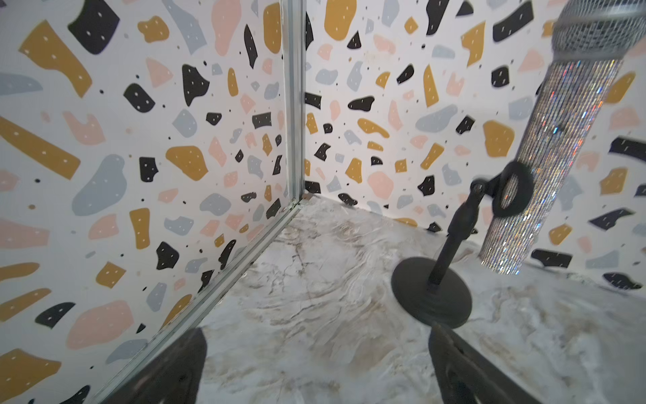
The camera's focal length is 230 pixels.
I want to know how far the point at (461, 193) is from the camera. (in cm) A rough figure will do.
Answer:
44 centimeters.
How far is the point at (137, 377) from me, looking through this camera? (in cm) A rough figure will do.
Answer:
7 centimeters.
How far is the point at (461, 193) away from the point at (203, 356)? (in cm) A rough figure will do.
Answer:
48 centimeters.
